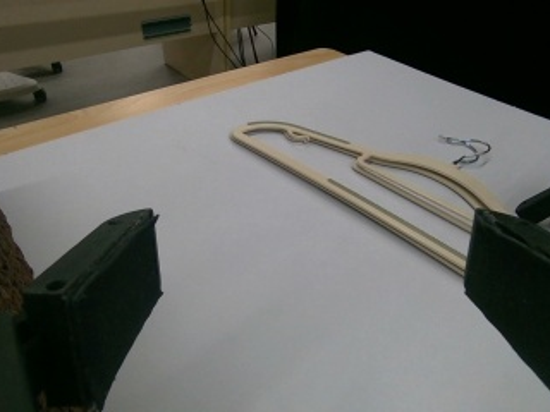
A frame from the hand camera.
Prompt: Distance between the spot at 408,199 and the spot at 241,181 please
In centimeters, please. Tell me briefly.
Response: Close to 16.2 cm.

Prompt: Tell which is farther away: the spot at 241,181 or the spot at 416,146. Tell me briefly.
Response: That would be the spot at 416,146.

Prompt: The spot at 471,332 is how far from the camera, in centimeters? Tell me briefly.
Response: 25.4 cm or so.

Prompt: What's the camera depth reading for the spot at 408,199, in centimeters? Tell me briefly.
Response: The depth is 36.0 cm.

